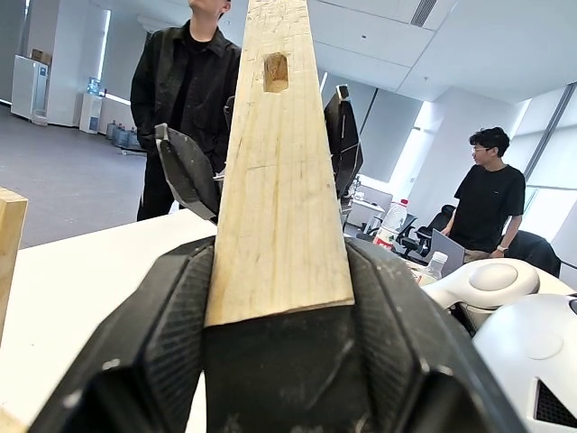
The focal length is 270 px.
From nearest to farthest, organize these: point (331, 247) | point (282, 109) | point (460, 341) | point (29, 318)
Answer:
point (460, 341), point (331, 247), point (282, 109), point (29, 318)

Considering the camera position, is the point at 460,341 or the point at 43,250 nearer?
the point at 460,341

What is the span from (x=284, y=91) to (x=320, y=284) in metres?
0.089

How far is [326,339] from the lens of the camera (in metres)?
0.072

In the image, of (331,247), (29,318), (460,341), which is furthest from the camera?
(29,318)

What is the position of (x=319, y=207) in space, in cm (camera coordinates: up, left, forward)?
(0.8, -1.0, 9.0)

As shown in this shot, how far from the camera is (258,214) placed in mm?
91

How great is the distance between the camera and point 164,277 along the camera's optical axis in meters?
0.068

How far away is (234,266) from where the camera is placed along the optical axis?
0.270 ft

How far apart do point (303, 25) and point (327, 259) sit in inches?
5.12

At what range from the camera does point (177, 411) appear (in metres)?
0.063

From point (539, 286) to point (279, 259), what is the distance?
0.269 metres

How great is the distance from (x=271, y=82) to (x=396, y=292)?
0.115 meters

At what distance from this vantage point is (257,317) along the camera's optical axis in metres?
0.074

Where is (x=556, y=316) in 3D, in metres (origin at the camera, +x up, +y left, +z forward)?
(-0.056, -0.178, 0.179)

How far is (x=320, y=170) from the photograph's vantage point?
0.098 meters

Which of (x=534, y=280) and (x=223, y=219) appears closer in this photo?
(x=223, y=219)

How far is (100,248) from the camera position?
651 mm

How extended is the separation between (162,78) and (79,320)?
3.259ft

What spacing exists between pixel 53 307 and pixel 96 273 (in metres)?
0.123

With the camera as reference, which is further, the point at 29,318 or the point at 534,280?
the point at 29,318

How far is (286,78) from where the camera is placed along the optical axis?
0.132 metres

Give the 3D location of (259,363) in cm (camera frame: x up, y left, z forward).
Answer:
(-3.4, 0.8, 7.1)
